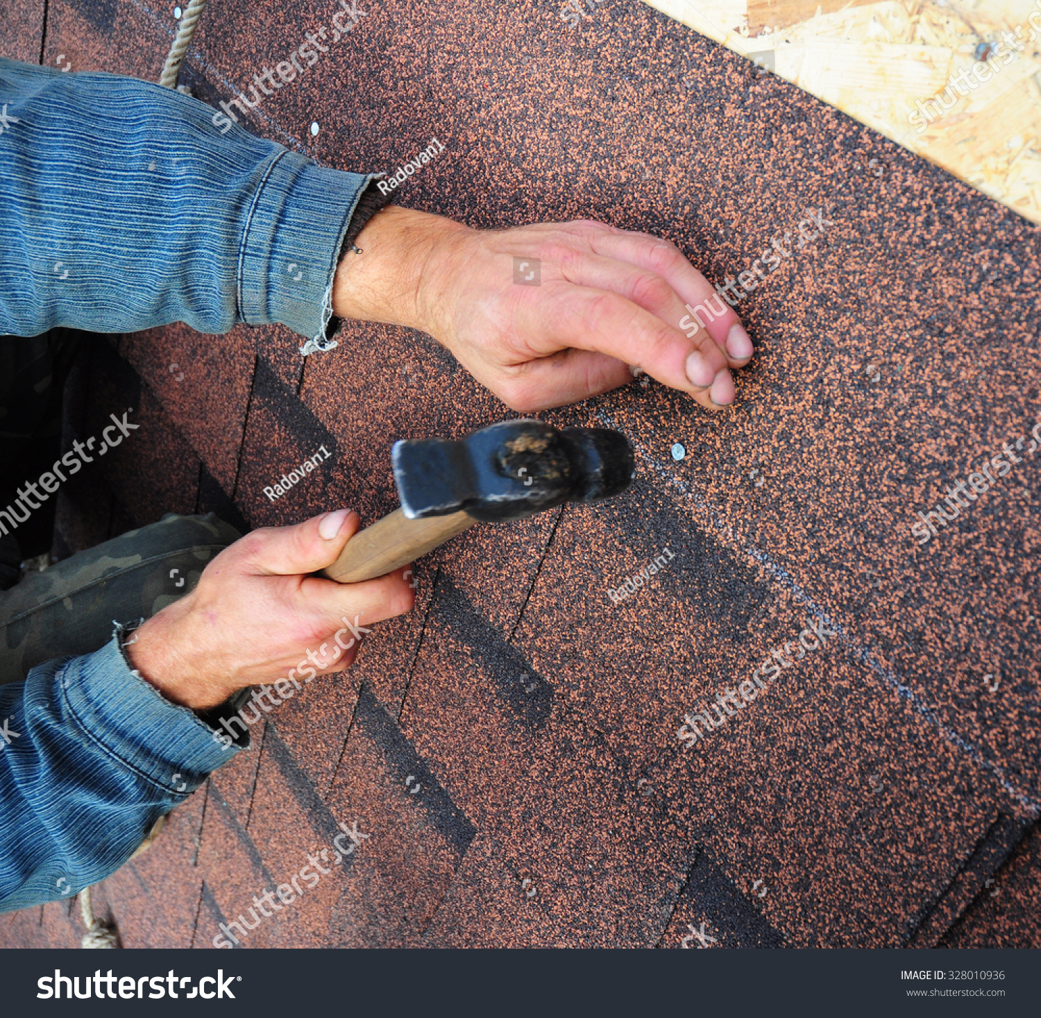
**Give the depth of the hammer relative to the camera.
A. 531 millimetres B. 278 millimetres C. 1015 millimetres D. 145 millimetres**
A. 531 millimetres

